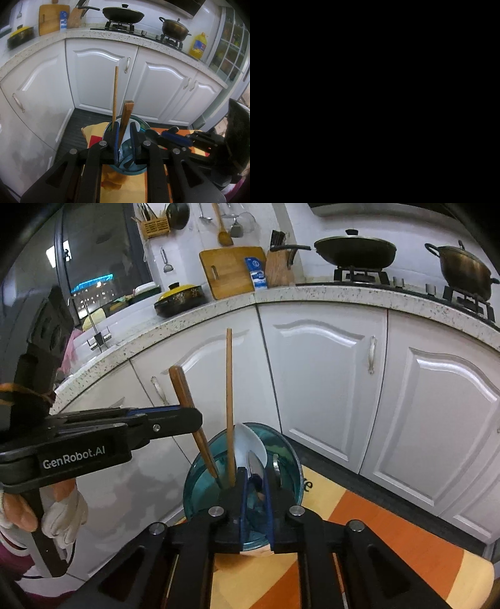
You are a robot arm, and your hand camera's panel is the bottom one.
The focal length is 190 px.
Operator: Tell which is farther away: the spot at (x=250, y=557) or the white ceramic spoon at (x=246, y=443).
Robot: The spot at (x=250, y=557)
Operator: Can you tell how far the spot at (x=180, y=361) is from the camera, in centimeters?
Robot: 51.1cm
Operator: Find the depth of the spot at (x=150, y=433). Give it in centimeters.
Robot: 10.7cm
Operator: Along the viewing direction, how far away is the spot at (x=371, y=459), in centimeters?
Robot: 62.2cm
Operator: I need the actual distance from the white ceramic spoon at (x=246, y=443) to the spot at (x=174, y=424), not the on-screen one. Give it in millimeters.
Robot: 72mm
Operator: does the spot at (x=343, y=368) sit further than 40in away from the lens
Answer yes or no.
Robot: No
